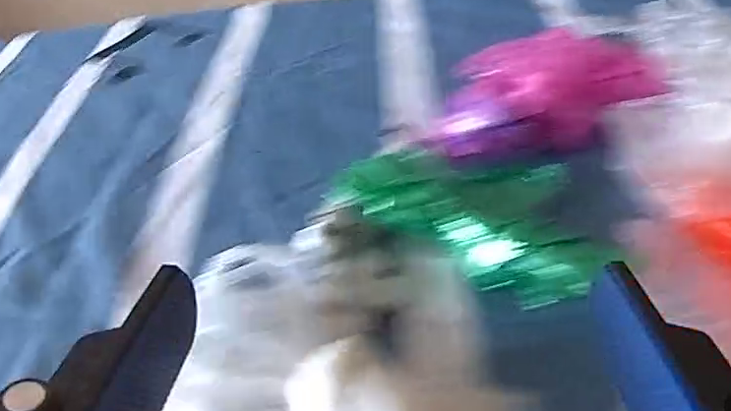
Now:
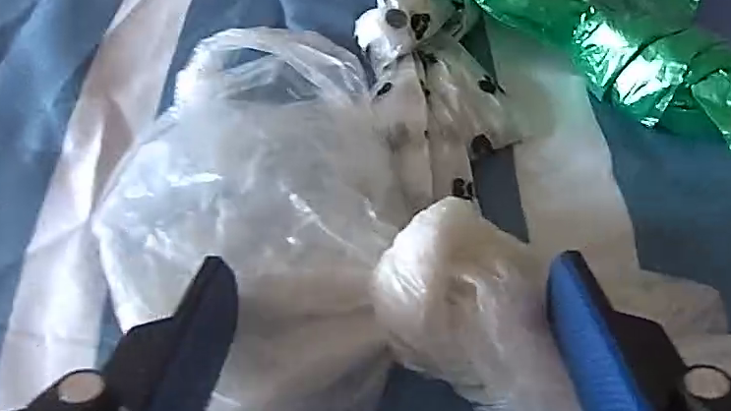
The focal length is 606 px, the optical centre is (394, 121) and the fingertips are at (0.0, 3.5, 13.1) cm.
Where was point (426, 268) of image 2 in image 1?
[319, 381]
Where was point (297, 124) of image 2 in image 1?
[267, 299]
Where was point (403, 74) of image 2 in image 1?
[334, 267]
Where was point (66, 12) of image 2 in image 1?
[108, 225]
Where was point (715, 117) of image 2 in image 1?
[540, 277]
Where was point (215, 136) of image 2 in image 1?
[219, 306]
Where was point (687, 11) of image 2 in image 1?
[539, 198]
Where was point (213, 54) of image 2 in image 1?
[221, 263]
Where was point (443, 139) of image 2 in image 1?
[354, 308]
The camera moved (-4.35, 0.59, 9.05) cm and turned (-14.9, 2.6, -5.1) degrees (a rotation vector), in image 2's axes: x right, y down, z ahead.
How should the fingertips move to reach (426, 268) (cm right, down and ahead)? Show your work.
Match in image 1: (319, 381)
Lens distortion: significant, but it mostly cancels in the depth
Without the rotation = (319, 381) rotated by (14.9, -2.6, 5.1) degrees = (282, 203)
Disparity in x = 282 - 426 = -144 px
Pixels from centre = 282 - 394 = -112 px
Depth = (focal length × move right - pixels from centre × move ahead) / disparity = (606 × (-4.35) - (-112) × 9.05) / (-144) = (-2636.1 - (-1013.6)) / (-144) = -1622.5 / (-144) = 11.3 cm
Right of the camera = (x - centre x) × depth / focal length = (426 - 394) × 11.3 / 606 = 0.6 cm
Down from the camera = (y - centre y) × depth / focal length = (268 - 121) × 11.3 / 606 = 2.7 cm
Offset = (right, down, depth) - fingertips = (0.6, 2.7, 11.3) - (0.0, 3.5, 13.1) = (0.6, -0.8, -1.8) cm
Between the fingers? maybe
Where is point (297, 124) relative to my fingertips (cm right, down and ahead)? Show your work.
Match in image 1: (267, 299)
Lens distortion: too large to triangulate
Depth by eye ≈ 14.4 cm
Right of the camera = (x - centre x) × depth / focal length = (297 - 394) × 14.4 / 606 = -2.3 cm
Down from the camera = (y - centre y) × depth / focal length = (124 - 121) × 14.4 / 606 = 0.1 cm
Offset = (right, down, depth) - fingertips = (-2.3, 0.1, 14.4) - (0.0, 3.5, 13.1) = (-2.3, -3.4, 1.3) cm
Between the fingers? no
